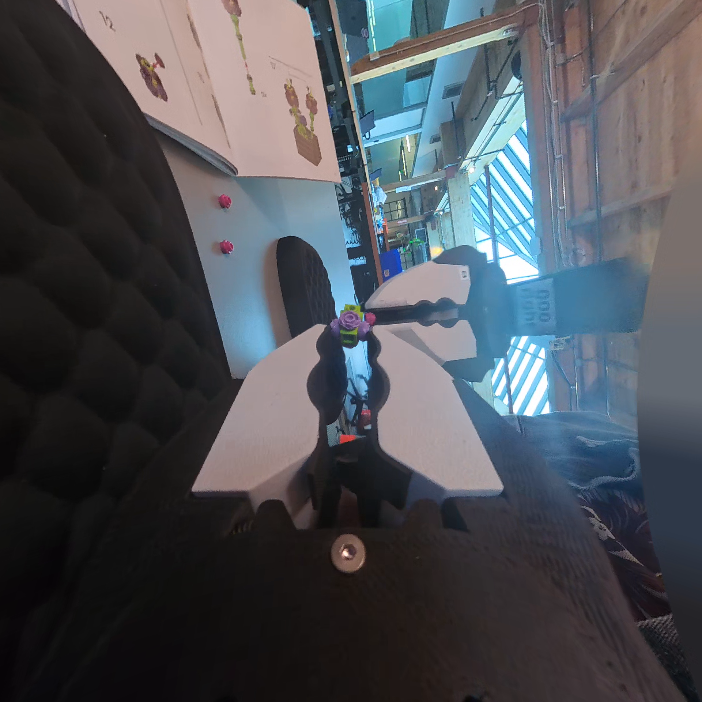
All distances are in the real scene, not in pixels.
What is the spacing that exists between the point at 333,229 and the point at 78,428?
626mm

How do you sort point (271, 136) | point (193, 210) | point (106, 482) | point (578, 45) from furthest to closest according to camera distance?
point (578, 45) → point (271, 136) → point (193, 210) → point (106, 482)

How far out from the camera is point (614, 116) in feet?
9.795

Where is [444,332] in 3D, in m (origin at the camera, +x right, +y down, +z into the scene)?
(0.057, -0.012, 0.180)

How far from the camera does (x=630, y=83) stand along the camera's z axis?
279.0 cm

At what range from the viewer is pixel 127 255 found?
0.077 metres

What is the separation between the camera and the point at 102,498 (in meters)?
0.061

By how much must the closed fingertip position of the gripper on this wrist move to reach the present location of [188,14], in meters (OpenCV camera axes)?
(-0.085, -0.170, 0.013)

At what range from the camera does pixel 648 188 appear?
2647mm

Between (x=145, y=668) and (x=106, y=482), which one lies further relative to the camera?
(x=106, y=482)

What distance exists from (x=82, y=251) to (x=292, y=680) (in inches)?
3.45

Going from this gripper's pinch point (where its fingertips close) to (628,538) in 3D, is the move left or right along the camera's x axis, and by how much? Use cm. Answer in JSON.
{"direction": "right", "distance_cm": 16.6}

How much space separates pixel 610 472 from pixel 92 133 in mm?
335

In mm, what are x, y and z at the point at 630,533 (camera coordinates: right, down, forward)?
(168, 110, 177)

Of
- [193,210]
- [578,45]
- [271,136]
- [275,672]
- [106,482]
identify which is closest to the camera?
[275,672]

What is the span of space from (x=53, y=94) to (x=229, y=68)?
16.6 cm

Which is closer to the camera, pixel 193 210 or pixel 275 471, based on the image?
pixel 275 471

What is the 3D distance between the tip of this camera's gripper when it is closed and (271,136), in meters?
0.160

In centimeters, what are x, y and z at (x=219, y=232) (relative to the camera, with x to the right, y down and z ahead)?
(-7.2, -6.6, 16.3)

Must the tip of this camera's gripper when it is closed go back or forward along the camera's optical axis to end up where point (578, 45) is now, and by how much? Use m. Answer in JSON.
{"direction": "forward", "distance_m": 3.011}

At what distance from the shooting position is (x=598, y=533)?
0.175m

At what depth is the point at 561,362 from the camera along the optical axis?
3.935 metres

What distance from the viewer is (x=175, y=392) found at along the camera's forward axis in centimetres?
8.6

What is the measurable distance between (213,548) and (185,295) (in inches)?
3.00

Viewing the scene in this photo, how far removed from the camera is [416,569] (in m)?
0.047

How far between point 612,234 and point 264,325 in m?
4.385

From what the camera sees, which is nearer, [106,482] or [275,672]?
[275,672]
